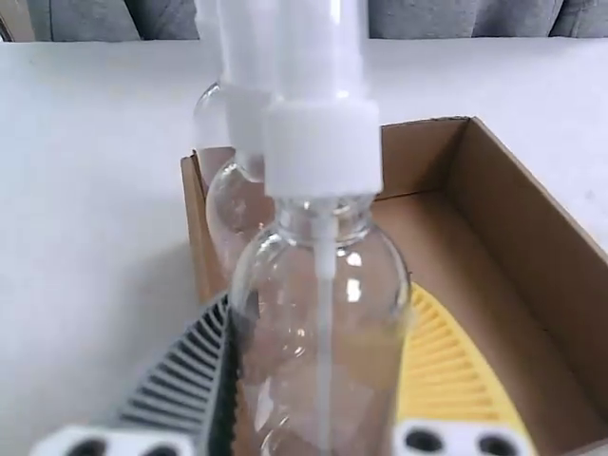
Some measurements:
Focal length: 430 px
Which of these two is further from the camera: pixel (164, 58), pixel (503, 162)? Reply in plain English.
pixel (164, 58)
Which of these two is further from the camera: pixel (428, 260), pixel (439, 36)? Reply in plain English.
pixel (439, 36)
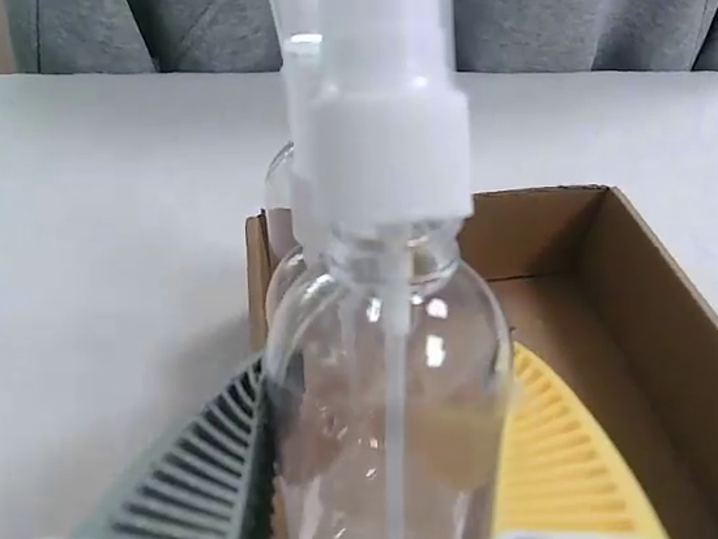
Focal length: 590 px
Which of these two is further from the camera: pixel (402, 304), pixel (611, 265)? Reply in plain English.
pixel (611, 265)
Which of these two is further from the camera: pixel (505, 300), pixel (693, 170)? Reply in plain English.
pixel (693, 170)
